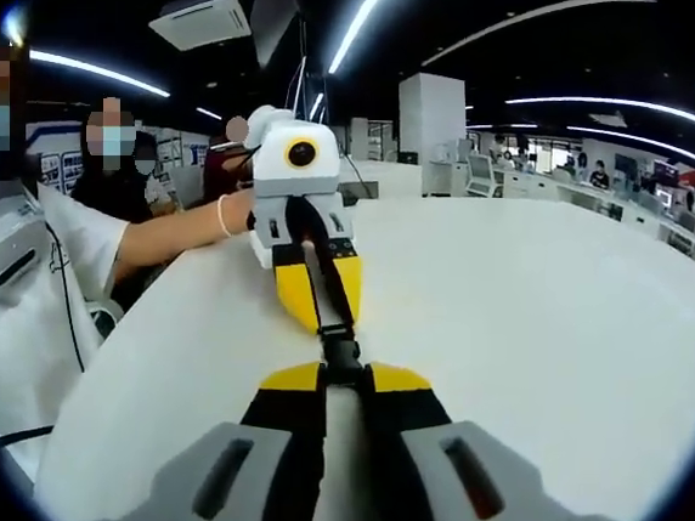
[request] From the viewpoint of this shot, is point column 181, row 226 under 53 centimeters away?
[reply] Yep.
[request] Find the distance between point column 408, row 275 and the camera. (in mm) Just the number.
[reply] 228
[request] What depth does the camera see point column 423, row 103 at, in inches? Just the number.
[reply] 153.2
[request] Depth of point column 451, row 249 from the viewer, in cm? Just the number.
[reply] 28.3
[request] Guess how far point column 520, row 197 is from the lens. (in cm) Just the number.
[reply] 230.2
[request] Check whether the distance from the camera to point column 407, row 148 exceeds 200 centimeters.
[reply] Yep.
